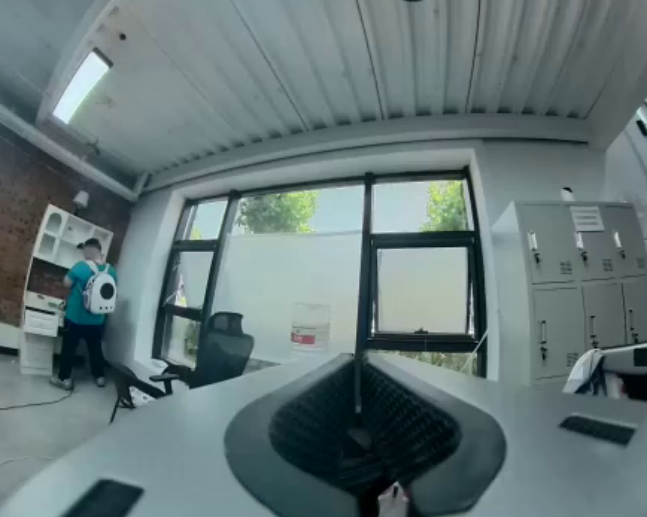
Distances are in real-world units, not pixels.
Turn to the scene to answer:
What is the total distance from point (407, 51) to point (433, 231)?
60.10 inches

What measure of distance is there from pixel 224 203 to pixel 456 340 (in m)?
3.284

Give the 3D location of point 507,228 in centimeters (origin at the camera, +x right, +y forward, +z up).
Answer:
(110.9, 109.2, 17.3)

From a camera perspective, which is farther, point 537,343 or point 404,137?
point 404,137

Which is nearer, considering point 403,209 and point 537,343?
point 537,343

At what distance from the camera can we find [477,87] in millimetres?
1345

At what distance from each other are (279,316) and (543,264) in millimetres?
2240

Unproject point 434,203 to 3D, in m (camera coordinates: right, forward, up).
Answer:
(1.087, 2.011, 0.545)

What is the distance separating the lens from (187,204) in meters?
3.371

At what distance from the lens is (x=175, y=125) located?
7.276ft

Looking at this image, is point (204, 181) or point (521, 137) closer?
point (521, 137)

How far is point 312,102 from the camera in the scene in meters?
1.853

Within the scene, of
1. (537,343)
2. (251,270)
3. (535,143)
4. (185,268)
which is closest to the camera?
(537,343)

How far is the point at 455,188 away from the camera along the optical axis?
196.5 cm

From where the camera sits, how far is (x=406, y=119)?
1.818 meters

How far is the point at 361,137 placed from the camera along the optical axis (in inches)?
76.34

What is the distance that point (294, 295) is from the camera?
91.33 inches

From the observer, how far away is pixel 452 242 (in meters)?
1.793

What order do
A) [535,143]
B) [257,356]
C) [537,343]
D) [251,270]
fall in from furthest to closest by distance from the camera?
[251,270]
[257,356]
[535,143]
[537,343]

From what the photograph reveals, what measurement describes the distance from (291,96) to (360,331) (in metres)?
2.181

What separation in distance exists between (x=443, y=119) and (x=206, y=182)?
2913 millimetres

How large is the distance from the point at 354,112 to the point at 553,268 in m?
2.054

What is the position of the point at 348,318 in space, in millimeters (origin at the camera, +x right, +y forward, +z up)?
(219, 2050, -554)
